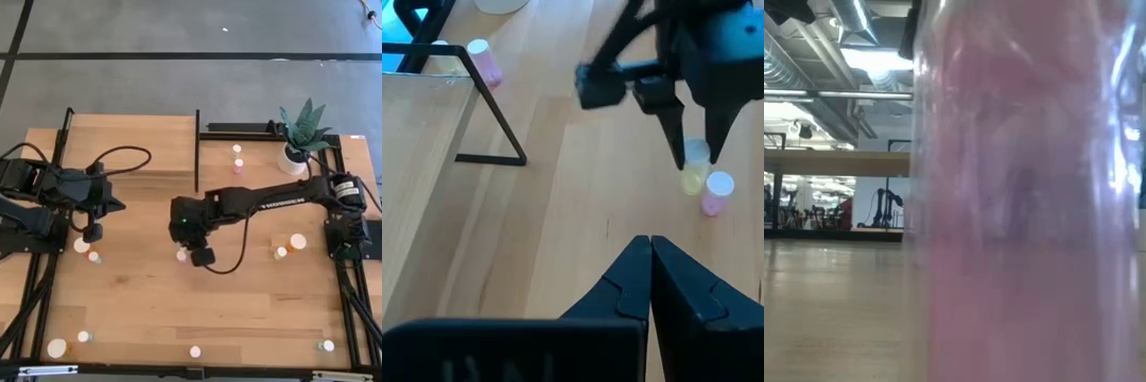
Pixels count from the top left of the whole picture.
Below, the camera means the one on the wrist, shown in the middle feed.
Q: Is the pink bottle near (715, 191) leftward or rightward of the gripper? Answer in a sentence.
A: It's right for the pink bottle near (715, 191).
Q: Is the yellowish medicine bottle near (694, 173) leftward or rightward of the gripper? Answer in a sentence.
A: It's right for the yellowish medicine bottle near (694, 173).
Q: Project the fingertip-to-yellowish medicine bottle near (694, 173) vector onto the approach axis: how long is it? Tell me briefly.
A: About 21 cm along the axis.
